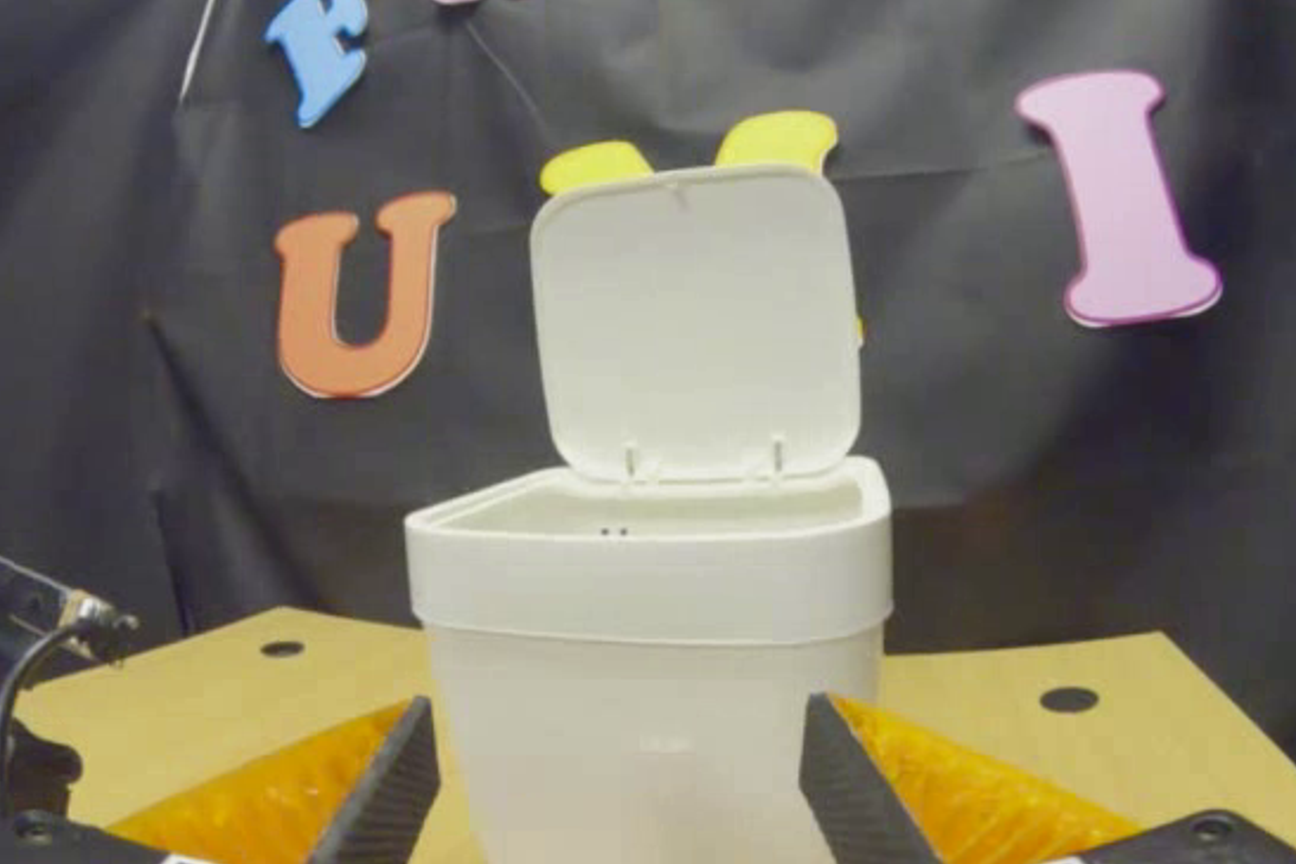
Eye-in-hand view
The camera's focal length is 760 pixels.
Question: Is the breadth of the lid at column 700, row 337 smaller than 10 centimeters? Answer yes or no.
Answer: no

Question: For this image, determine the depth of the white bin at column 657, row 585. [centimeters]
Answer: 25.4 centimeters

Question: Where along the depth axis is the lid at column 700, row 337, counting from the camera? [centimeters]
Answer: 44.2 centimeters

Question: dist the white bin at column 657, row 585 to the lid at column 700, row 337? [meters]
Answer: 0.220 meters

